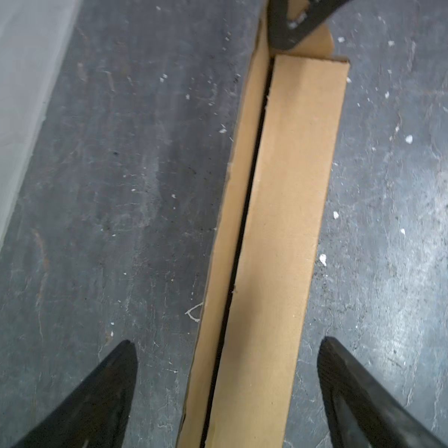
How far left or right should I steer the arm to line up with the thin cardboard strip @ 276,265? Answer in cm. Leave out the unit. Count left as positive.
-3.1
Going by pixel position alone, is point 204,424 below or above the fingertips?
Below
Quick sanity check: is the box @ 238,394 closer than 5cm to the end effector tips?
No
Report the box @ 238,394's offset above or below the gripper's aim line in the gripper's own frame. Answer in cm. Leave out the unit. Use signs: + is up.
-7.1
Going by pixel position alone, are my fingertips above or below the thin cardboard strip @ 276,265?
Below
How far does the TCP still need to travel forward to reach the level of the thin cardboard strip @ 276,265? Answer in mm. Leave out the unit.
61
